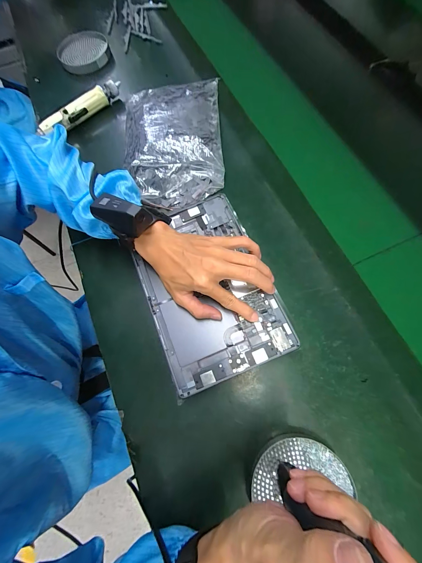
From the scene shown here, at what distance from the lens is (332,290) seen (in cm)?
34.9

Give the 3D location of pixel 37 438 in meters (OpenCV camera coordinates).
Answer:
(-0.184, 0.166, 0.251)

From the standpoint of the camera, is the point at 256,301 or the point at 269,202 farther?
the point at 269,202

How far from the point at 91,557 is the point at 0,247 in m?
0.344

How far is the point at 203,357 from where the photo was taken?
1.022ft

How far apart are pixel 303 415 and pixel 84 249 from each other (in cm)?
41.4

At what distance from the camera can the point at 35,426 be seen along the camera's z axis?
0.243 meters

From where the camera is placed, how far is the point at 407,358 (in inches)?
12.26

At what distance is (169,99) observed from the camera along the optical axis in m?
0.456

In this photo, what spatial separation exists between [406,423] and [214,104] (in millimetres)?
591

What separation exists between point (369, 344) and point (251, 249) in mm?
207

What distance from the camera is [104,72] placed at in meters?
0.535

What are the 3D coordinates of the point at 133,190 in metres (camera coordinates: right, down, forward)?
(-0.107, -0.124, 0.325)

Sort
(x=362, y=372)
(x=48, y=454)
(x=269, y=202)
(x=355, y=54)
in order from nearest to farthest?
1. (x=48, y=454)
2. (x=362, y=372)
3. (x=269, y=202)
4. (x=355, y=54)

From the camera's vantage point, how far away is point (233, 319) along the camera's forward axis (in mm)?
323

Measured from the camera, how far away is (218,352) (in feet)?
1.021

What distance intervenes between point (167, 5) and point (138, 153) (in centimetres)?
49.9

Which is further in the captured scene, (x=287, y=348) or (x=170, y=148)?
(x=170, y=148)

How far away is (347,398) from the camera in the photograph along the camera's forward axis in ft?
1.005

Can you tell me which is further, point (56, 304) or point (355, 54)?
point (355, 54)

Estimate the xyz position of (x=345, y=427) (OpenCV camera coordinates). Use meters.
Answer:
(0.169, 0.183, 0.296)

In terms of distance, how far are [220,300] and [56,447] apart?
0.845 feet

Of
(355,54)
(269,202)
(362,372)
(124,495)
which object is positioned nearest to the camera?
(362,372)
